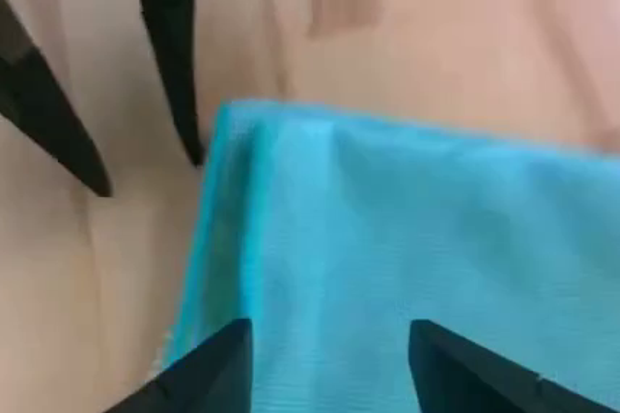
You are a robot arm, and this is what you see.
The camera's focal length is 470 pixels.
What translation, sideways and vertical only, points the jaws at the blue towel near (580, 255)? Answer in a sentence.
Go 84 millimetres to the right and 2 millimetres up.

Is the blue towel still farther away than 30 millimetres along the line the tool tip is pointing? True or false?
true

